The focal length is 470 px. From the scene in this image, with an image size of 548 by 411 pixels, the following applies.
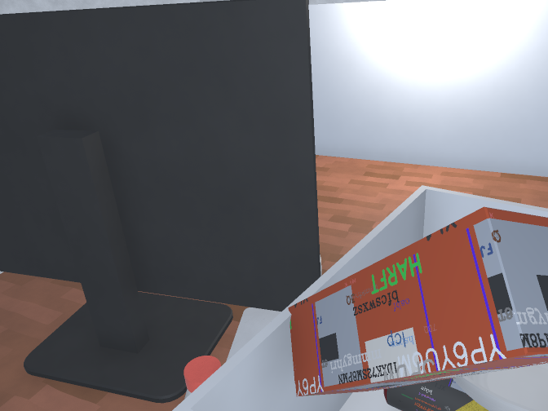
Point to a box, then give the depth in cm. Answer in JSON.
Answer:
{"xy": [455, 308], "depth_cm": 22.1}

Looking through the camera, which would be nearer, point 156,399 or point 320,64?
point 156,399

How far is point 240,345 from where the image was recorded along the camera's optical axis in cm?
59.0

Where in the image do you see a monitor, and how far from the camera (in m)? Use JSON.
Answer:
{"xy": [131, 172], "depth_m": 0.498}

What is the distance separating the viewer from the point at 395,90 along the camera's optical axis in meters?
1.053

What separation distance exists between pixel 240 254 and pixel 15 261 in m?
0.324

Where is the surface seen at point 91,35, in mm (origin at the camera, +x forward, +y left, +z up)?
(444, 168, 157)

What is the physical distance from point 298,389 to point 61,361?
1.189 feet

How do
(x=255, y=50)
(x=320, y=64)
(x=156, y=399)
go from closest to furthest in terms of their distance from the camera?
(x=255, y=50) < (x=156, y=399) < (x=320, y=64)

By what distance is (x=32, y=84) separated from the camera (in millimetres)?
491

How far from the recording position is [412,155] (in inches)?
43.14

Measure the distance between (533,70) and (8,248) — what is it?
95.1 centimetres

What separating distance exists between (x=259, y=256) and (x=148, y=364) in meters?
0.201

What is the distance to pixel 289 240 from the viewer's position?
46.9 cm

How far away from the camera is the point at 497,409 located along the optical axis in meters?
0.315

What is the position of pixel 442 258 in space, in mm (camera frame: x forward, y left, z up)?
(233, -84, -27)

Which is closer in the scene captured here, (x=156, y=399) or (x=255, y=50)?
(x=255, y=50)

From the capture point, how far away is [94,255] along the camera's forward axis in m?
0.531

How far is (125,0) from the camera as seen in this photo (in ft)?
7.970
